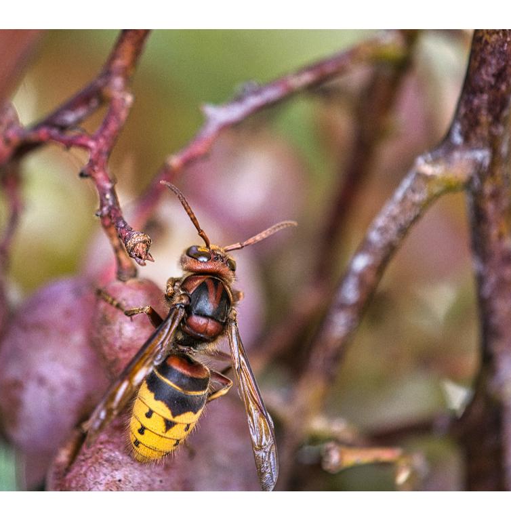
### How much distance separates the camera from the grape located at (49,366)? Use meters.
0.126 meters

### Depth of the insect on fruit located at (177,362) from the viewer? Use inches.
4.3 inches

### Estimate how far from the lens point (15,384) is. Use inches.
5.1 inches

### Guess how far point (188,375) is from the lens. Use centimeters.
11.0 centimeters

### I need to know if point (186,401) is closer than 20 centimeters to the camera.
yes

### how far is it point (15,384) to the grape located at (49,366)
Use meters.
0.006 meters

